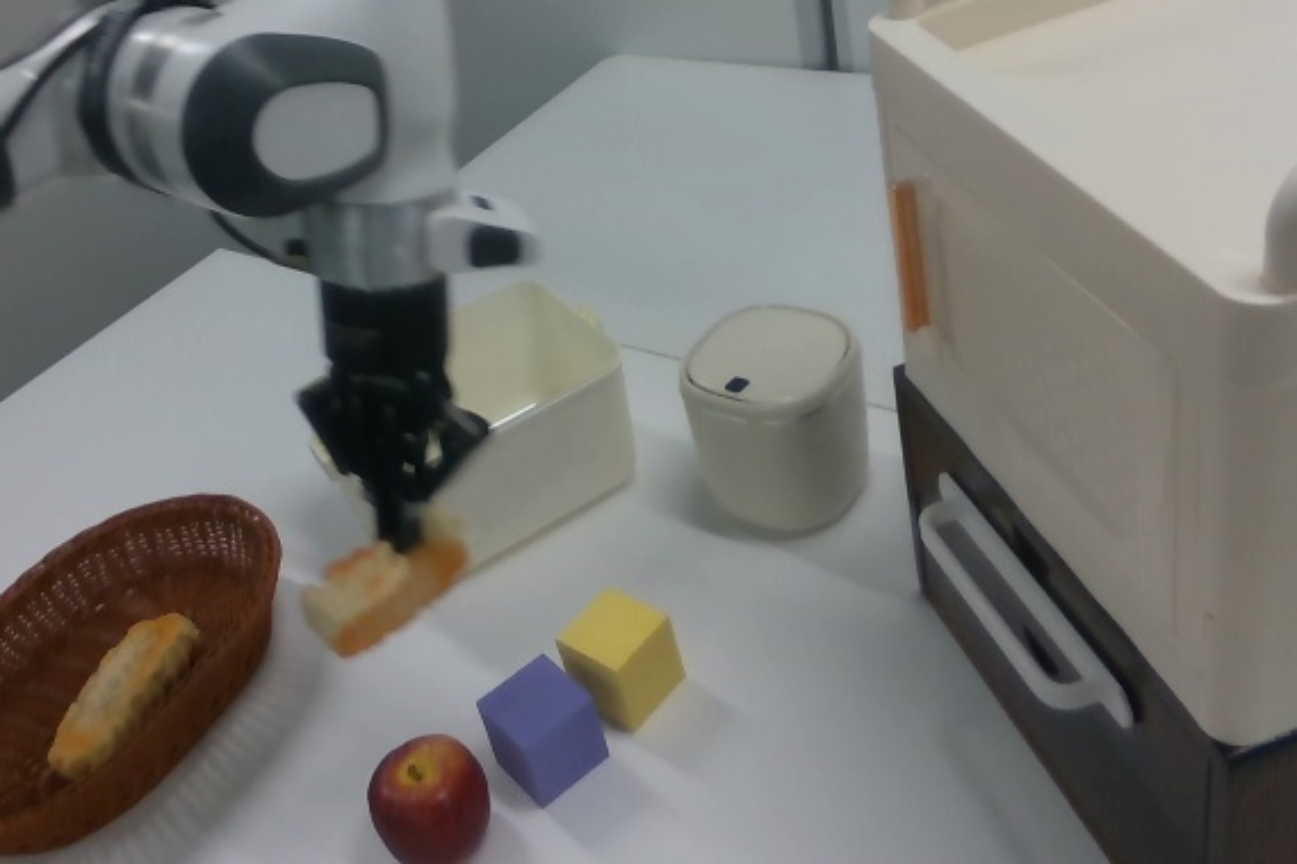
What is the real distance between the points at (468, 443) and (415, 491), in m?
0.052
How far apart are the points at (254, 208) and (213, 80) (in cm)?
6.7
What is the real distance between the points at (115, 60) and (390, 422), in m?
0.251
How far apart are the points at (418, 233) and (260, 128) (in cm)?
12.5
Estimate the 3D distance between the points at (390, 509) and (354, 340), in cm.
12.1
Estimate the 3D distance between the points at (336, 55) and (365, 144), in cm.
4.6
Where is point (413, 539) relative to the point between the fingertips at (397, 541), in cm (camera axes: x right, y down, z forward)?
1.1, -0.4, -1.4
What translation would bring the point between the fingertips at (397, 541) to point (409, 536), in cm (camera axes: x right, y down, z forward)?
0.9, -0.5, -1.6
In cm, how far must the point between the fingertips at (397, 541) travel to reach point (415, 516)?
2.8
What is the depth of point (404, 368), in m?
0.773
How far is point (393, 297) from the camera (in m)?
0.763
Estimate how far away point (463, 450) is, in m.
0.785
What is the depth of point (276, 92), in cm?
64.5
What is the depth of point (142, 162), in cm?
68.1
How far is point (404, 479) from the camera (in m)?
0.817
